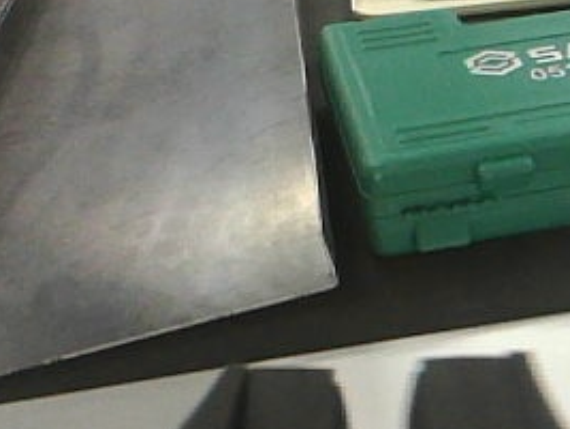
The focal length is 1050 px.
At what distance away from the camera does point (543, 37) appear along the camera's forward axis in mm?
801

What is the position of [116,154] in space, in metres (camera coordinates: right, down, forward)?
(-0.131, -0.047, 0.835)

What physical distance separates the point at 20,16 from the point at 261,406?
1.08 m

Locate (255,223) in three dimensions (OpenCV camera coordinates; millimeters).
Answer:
(-19, 5, 686)

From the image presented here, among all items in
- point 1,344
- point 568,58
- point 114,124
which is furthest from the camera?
point 114,124

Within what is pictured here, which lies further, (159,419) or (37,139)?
(37,139)

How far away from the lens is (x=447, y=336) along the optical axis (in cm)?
68.9

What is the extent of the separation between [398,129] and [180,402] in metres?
0.23

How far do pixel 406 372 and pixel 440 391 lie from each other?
0.57 meters

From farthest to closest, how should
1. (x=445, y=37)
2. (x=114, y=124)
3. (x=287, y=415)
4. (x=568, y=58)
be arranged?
(x=114, y=124), (x=445, y=37), (x=568, y=58), (x=287, y=415)

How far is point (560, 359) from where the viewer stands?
654mm

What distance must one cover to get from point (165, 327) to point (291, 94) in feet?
0.96

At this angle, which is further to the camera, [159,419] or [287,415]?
[159,419]

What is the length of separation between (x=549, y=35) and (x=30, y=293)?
42.8 cm

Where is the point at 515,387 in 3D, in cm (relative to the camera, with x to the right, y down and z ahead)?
(2.3, 1.7, 10.6)

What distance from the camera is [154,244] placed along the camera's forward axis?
703 millimetres

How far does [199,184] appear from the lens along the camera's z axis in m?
0.76

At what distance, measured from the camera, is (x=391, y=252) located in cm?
70.0

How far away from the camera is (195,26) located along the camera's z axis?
1.04m

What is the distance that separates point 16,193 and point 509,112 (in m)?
0.38

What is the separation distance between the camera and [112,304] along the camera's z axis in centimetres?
65.5

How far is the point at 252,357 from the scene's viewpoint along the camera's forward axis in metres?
0.70

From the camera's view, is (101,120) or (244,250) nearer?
(244,250)
